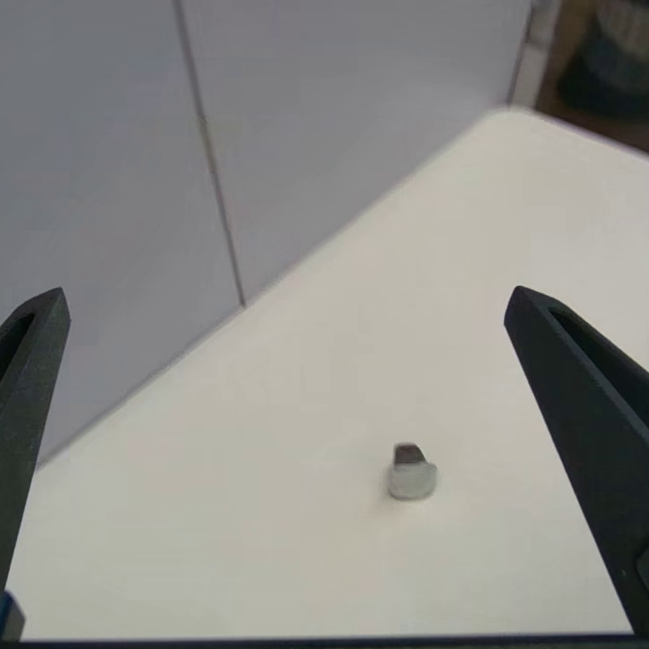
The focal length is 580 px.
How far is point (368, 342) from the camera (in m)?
0.49
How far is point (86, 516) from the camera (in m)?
0.43
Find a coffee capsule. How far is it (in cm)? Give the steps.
Position in the image: (411, 471)
Endpoints: (410, 500), (414, 443)
Size in pixels = √((414 − 410)² + (500 − 443)²) = 57 px
Physical size ≈ 3.8 cm
Distance = focal length × physical size ÷ size in pixels = 580 × 3.8 ÷ 57 = 38.7 cm
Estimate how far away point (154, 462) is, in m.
0.45
